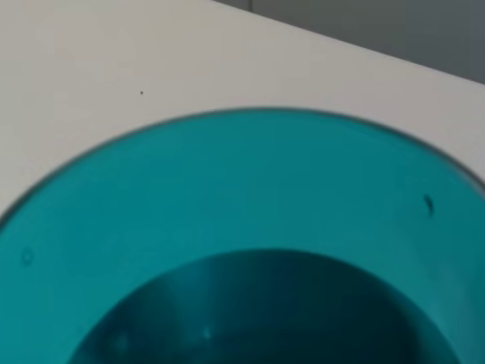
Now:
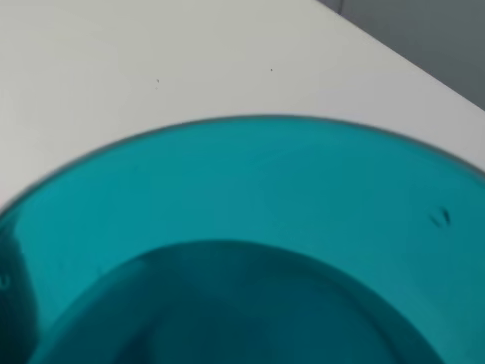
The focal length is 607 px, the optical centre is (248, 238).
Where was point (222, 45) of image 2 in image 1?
[74, 95]
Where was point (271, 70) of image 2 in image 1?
[147, 111]
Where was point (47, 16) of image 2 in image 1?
out of view
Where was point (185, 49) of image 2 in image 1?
[21, 113]
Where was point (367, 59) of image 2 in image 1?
[281, 64]
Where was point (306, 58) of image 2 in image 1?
[195, 83]
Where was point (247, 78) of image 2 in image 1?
[112, 130]
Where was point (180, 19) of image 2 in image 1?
[15, 77]
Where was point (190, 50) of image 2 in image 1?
[28, 113]
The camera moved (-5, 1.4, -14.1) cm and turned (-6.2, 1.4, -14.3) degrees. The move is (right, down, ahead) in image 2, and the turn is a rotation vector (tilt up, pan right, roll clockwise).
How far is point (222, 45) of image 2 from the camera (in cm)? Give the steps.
In image 1: (74, 95)
Lens distortion: small
Corrected for the turn = (74, 95) rotated by (6.2, -1.4, 14.3) degrees = (102, -20)
Disparity in x = 102 − 222 = -120 px
Pixels from centre = 102 − 248 = -146 px
Depth = (focal length × move right − pixels from centre × move ahead) ÷ disparity = (607 × (-5) − (-146) × (-14.1)) ÷ (-120) = (-3035 − 2058.6) ÷ (-120) = -5093.6 ÷ (-120) = 42.4 cm
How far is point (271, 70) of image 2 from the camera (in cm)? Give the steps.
In image 1: (147, 111)
Lens distortion: small
Corrected for the turn = (147, 111) rotated by (6.2, -1.4, 14.3) degrees = (173, 17)
Disparity in x = 173 − 271 = -98 px
Pixels from centre = 173 − 248 = -75 px
Depth = (focal length × move right − pixels from centre × move ahead) ÷ disparity = (607 × (-5) − (-75) × (-14.1)) ÷ (-98) = (-3035 − 1057.5) ÷ (-98) = -4092.5 ÷ (-98) = 41.8 cm
